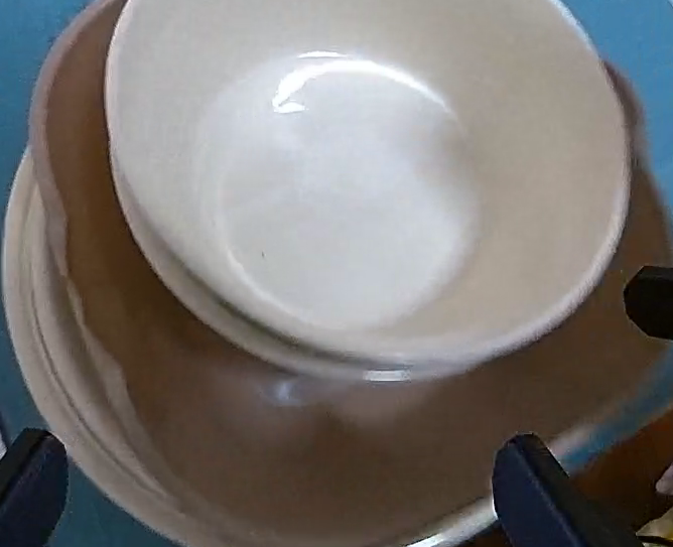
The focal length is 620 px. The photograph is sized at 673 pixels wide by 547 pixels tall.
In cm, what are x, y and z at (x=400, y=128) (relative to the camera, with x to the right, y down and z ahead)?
(1.8, -4.0, 16.9)

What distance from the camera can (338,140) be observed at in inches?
6.46

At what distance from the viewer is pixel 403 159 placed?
16.7 cm

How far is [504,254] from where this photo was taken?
154 mm

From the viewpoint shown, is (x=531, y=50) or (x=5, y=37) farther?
(x=5, y=37)

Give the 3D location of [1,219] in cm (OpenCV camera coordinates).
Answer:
(-11.2, -1.9, 18.6)

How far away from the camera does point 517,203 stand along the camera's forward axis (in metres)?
0.158

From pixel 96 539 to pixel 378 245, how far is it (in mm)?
123

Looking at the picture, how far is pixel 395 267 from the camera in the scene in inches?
6.25

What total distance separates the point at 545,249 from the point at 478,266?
2.0 centimetres

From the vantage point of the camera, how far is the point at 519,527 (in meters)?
0.093

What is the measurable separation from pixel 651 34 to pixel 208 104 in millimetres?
257

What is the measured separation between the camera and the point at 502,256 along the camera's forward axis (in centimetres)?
15.4

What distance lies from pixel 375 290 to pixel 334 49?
2.69 inches

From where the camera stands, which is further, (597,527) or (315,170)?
(315,170)

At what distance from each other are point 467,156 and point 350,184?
36 millimetres

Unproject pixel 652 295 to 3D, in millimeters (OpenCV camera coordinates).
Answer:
(77, 5, 137)

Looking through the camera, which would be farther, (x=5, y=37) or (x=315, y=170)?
(x=5, y=37)

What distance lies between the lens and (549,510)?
85 mm

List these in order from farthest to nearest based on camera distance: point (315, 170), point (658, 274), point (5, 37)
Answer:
point (5, 37) > point (315, 170) > point (658, 274)

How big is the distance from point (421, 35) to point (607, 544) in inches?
5.44

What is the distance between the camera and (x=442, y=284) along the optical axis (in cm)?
15.8

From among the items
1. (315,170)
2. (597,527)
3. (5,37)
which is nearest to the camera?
(597,527)
